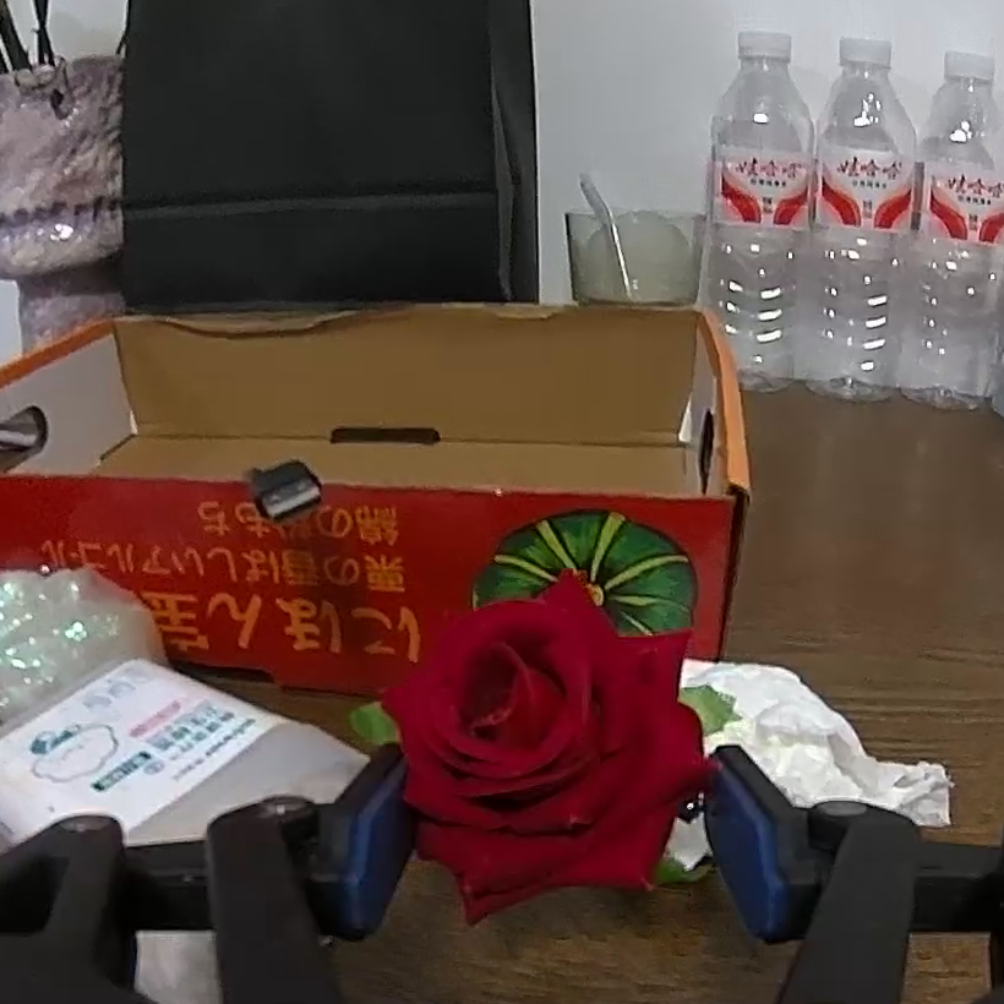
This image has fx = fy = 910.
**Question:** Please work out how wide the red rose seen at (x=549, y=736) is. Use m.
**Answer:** My estimate is 0.042 meters.

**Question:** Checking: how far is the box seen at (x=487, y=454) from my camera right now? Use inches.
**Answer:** I'd say 17.4 inches.

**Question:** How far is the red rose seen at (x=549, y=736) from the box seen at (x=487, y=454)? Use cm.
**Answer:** Straight line: 33.0 centimeters.

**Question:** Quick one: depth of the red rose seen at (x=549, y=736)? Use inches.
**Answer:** The camera is 4.8 inches from the red rose seen at (x=549, y=736).

